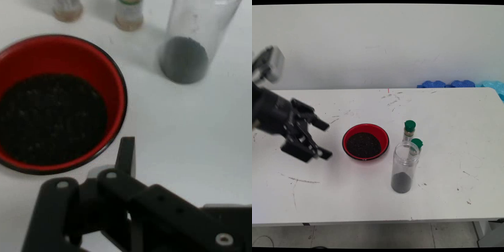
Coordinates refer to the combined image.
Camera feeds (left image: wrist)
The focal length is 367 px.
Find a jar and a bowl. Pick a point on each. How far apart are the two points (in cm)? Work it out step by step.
Jar: pixel (199, 20), depth ≈ 34.3 cm
Bowl: pixel (47, 102), depth ≈ 39.3 cm
Offset in the image plane ≈ 17.4 cm
Depth offset = 39.3 − 34.3 = 5.0 cm
Distance = √(offset in the image plane² + depth offset²) = √(17.4² + 5.0²) = 18.1 cm
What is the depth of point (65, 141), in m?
0.378
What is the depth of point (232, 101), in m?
0.461
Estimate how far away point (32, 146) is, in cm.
37.2
